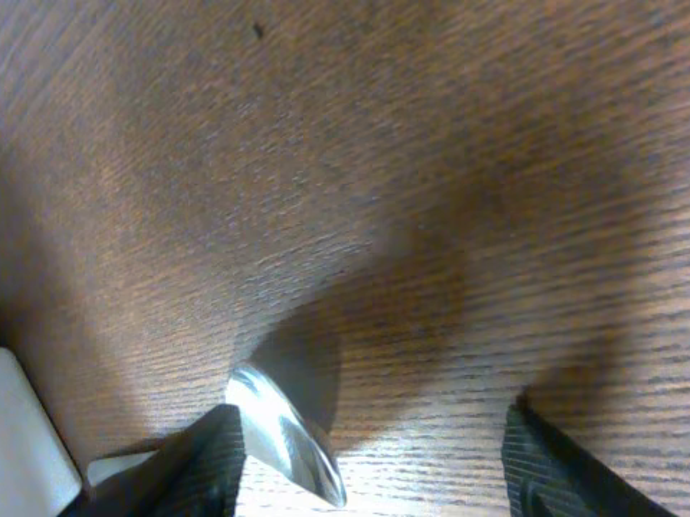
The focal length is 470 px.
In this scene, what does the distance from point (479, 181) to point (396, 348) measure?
0.04m

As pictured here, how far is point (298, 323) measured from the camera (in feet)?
0.39

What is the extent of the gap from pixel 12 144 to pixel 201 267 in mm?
94

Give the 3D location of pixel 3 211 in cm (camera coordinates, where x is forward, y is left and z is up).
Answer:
(18.8, 13.3, 1.8)

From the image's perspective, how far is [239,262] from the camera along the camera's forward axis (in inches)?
4.91

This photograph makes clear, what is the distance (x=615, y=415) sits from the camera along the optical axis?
8.4 centimetres

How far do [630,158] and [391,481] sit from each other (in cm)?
9.5

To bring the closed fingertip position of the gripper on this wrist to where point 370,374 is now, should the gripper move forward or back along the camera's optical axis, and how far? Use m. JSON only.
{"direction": "forward", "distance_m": 0.018}

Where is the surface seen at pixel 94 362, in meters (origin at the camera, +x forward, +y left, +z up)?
(0.188, 0.099, -0.041)

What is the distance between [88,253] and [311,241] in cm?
9.7

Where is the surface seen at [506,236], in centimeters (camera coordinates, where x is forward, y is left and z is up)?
(8.4, -3.0, 0.4)

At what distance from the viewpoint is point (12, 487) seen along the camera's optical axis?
0.21m

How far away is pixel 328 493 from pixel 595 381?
67mm

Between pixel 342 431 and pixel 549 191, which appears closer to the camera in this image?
pixel 549 191

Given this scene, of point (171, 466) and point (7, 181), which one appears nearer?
point (171, 466)

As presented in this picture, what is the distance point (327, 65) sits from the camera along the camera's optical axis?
0.306 feet

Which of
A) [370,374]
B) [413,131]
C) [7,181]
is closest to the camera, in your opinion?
[413,131]

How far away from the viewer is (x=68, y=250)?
171mm

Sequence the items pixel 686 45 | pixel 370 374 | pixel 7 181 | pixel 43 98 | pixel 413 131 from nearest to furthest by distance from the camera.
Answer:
pixel 686 45
pixel 413 131
pixel 370 374
pixel 43 98
pixel 7 181

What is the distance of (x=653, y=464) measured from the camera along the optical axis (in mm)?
83

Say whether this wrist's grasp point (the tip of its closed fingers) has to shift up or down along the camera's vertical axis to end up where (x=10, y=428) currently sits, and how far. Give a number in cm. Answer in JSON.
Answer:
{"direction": "down", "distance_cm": 4.2}

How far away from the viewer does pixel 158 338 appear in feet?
0.52

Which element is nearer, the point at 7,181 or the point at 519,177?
the point at 519,177

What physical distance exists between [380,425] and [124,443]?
134mm

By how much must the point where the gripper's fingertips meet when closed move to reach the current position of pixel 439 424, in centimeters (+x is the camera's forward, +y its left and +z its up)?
(1.1, -1.7, -0.4)

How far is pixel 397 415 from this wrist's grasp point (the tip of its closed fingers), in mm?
19

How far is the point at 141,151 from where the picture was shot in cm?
13.2
